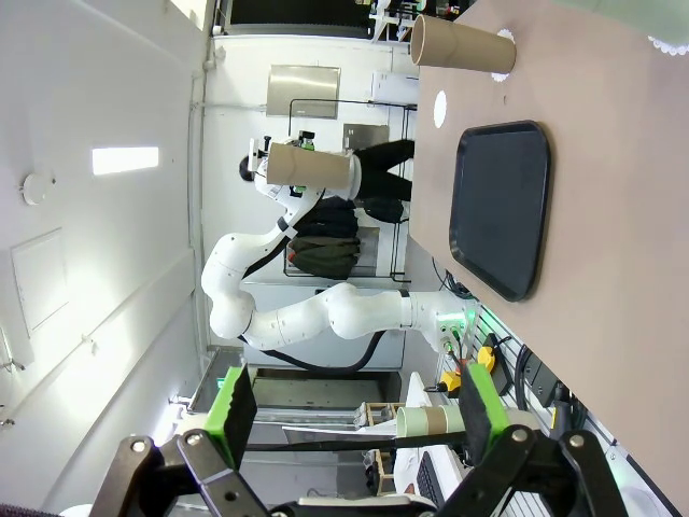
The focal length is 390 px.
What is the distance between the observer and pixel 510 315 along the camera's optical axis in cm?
56.2

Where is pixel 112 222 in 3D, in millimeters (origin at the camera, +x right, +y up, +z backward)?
(-1681, 363, -2434)

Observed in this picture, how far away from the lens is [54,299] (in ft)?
5.823

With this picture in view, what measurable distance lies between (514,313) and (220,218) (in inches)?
164.46

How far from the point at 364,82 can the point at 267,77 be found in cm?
109.1

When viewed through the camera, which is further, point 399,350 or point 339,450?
point 399,350

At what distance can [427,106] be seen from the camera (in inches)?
39.70

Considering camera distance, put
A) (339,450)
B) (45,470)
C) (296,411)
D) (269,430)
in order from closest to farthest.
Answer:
(339,450)
(45,470)
(269,430)
(296,411)

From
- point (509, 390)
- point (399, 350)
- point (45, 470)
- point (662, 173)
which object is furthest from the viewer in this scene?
point (399, 350)

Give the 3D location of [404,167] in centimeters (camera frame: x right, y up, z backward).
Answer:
(64.8, 119.3, -427.7)

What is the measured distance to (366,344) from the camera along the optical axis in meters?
4.527

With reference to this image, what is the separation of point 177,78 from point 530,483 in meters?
4.103

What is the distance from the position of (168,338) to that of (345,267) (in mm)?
2017

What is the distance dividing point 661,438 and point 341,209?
13.207 feet

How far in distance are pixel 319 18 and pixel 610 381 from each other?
184.81 inches

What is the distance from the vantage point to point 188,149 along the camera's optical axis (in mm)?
3812

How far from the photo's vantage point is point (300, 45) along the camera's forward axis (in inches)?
152.74

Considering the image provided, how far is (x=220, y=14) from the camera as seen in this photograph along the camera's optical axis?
3.764 m

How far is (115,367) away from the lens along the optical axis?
7.972 feet

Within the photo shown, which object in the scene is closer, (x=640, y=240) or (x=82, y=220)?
(x=640, y=240)

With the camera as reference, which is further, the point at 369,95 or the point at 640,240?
the point at 369,95

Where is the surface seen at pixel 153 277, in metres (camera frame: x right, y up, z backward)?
(-1.699, -0.038, -3.142)

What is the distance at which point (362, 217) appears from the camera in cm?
442.6
